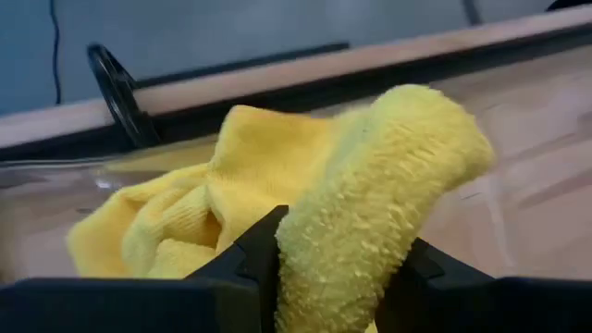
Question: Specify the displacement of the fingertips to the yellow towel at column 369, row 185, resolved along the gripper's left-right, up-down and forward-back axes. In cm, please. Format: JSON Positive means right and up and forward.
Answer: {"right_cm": 0.6, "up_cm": 2.8, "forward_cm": -3.3}

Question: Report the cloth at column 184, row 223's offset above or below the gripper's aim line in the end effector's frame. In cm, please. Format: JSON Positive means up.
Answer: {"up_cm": -0.9}

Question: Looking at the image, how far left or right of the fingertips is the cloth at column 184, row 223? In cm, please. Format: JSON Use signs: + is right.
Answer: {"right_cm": -5.8}

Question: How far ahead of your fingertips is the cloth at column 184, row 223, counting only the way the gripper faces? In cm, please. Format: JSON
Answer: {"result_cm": 1.3}

